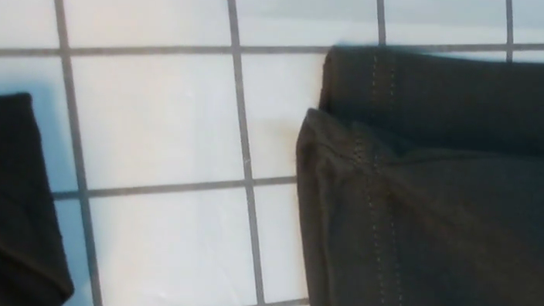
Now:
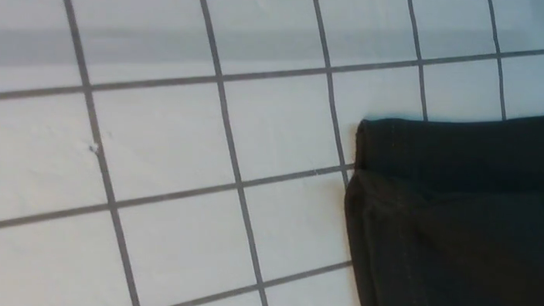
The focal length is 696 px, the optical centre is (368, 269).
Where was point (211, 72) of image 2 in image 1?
[504, 38]
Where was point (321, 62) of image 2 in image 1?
out of view
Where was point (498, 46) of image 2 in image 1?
out of view
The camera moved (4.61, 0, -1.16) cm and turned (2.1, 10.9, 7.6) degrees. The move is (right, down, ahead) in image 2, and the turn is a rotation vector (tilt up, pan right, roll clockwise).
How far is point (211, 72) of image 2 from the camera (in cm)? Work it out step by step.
Match in image 1: (504, 38)
Lens distortion: small
Corrected for the turn = (504, 38) rotated by (-2.1, -10.9, -7.6) degrees = (340, 62)
Disparity in x = 340 − 211 = 129 px
Pixels from centre = 340 − 368 = -28 px
Depth = (focal length × move right − pixels from centre × move ahead) ÷ disparity = (696 × 4.61 − (-28) × (-1.16)) ÷ 129 = (3208.56 − 32.48) ÷ 129 = 3176.08 ÷ 129 = 24.6 cm
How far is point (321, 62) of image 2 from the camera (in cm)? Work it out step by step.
Match in image 1: out of view, so can't triangulate
Depth ≈ 27.2 cm
